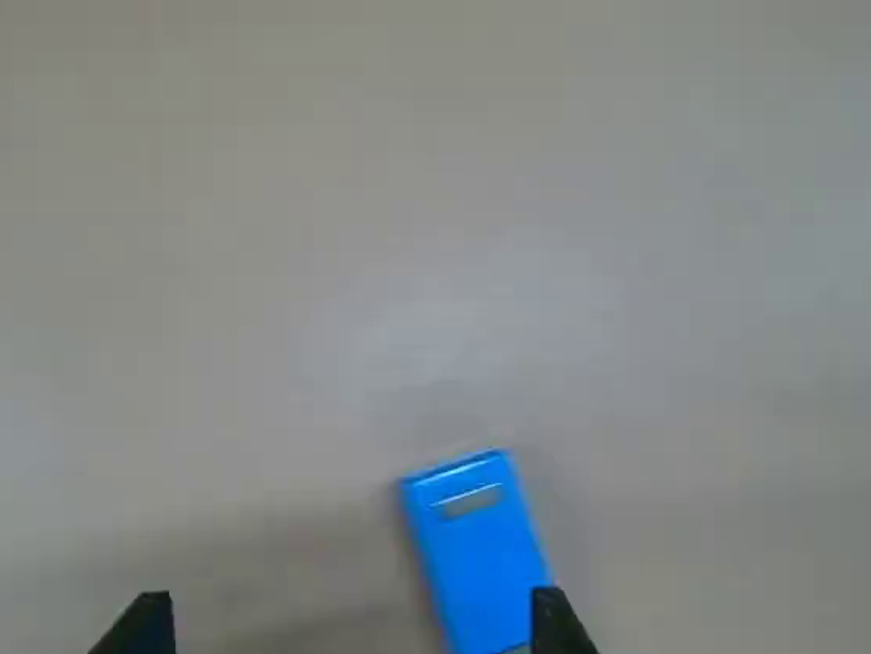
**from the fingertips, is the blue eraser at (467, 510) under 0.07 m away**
No.

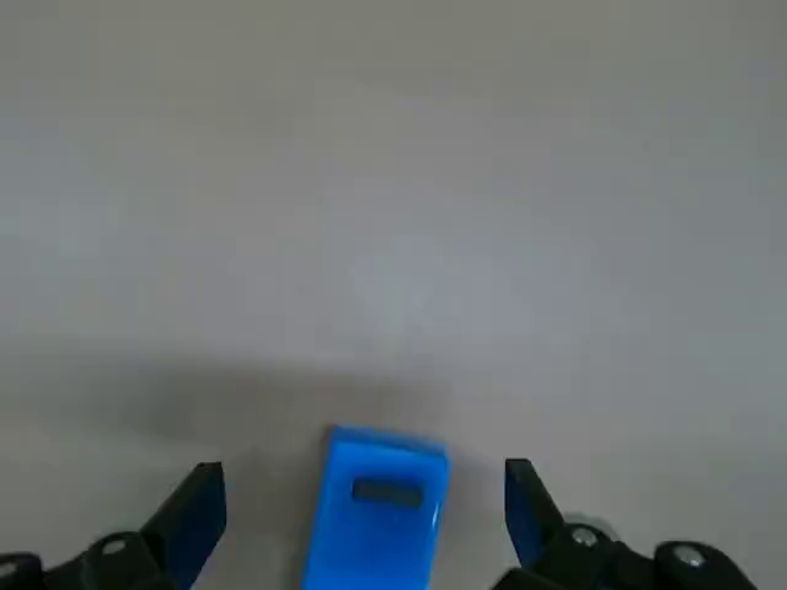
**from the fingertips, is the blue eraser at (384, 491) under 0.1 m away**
Yes.

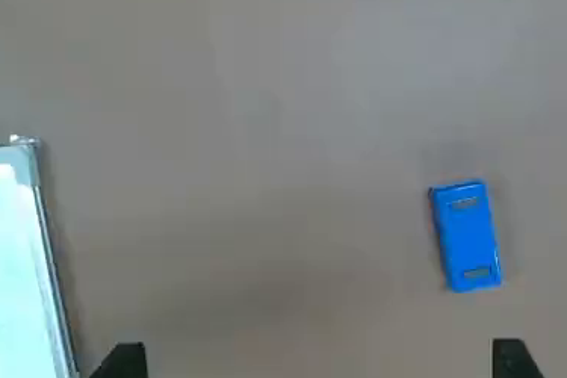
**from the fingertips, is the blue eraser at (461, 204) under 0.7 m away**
Yes.

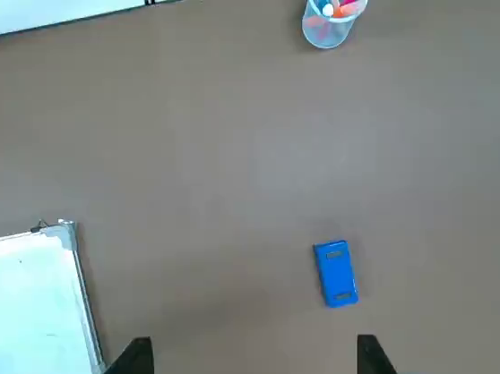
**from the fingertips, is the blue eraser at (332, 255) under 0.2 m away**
No.

